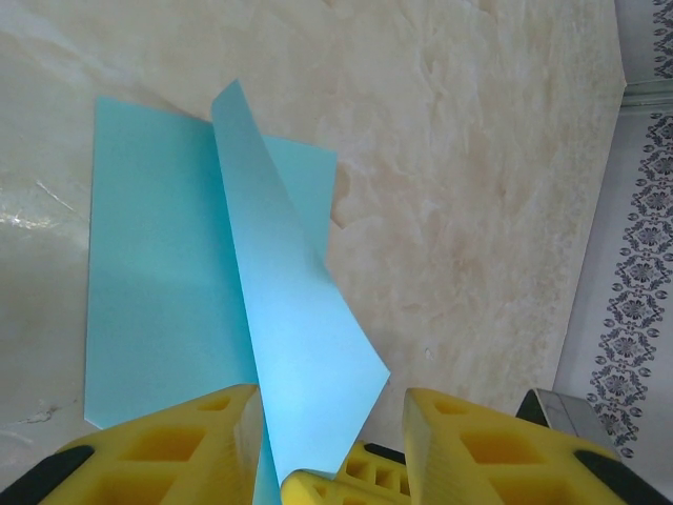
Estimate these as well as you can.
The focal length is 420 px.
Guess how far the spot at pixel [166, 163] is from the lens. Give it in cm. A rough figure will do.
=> 13 cm
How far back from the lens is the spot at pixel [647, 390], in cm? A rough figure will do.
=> 59 cm
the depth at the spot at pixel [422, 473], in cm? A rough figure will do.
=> 8 cm
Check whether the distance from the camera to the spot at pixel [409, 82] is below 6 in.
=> no
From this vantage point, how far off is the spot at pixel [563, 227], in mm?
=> 511 mm
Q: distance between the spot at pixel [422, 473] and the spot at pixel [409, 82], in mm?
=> 197 mm
